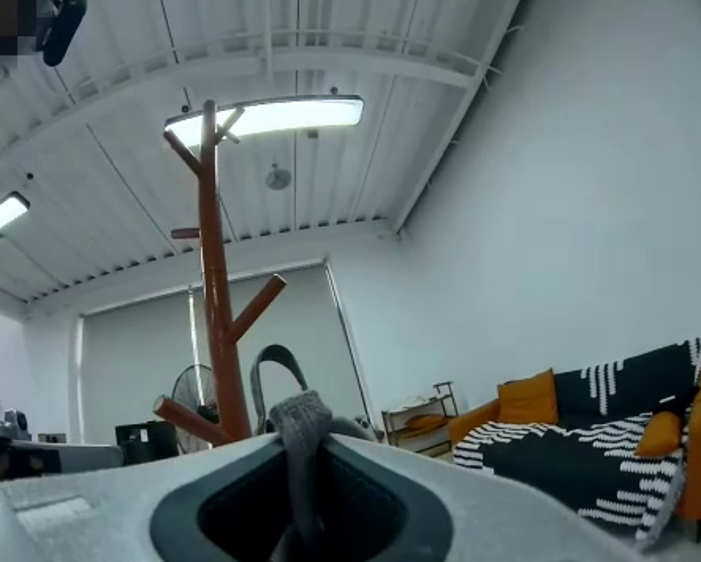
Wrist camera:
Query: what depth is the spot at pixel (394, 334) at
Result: 252.4 cm.
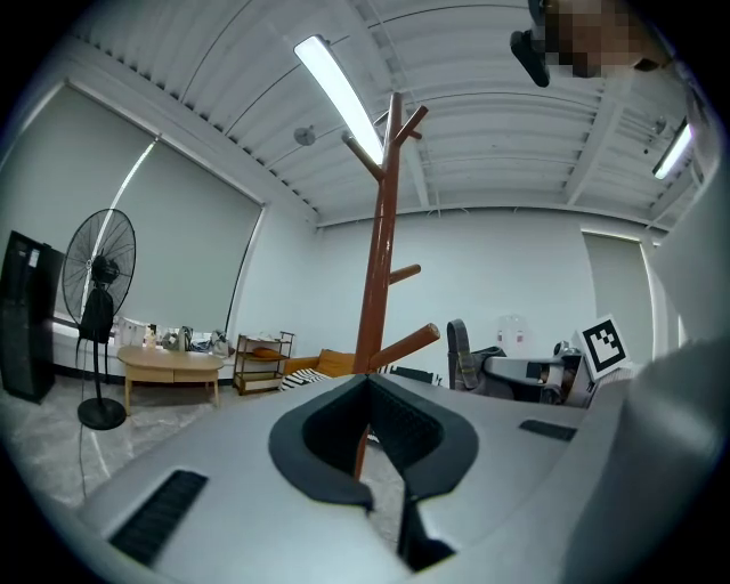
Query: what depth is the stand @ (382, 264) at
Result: 23.2 cm.
